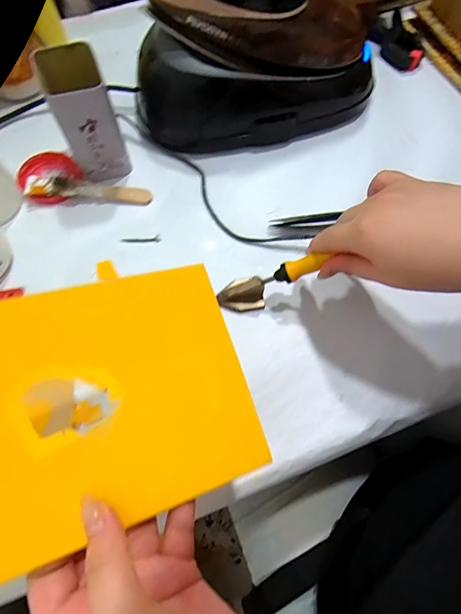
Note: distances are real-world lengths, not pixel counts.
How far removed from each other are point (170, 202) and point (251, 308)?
0.536 ft

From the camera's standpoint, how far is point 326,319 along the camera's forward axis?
0.370 m

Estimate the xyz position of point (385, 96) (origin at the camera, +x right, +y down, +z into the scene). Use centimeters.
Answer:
(20.6, -28.1, 47.5)

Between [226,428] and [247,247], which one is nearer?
[226,428]

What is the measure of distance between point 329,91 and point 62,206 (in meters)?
0.360

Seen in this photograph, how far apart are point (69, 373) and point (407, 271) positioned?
238mm

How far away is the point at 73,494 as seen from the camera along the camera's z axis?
193 mm

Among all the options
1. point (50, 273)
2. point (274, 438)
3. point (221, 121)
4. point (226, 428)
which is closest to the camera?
point (226, 428)

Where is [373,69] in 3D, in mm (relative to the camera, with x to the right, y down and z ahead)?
(187, -310, 465)

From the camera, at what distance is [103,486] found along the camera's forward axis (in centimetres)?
19.9

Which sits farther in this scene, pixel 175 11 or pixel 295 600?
pixel 295 600

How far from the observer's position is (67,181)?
1.347 feet

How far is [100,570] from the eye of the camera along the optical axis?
6.59 inches

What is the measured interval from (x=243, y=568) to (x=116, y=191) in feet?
1.706

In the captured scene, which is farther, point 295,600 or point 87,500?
point 295,600

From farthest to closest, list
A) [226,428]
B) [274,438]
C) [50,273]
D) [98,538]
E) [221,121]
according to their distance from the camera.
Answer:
[221,121] > [50,273] > [274,438] > [226,428] > [98,538]

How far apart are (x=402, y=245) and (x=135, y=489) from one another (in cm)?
23.4

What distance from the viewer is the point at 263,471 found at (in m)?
0.315

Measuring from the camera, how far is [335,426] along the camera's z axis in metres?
0.334

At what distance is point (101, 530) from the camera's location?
0.597ft

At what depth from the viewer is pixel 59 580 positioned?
0.186 m

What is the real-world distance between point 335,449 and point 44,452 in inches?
9.59

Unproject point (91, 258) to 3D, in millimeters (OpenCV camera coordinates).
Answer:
(-154, -54, 396)
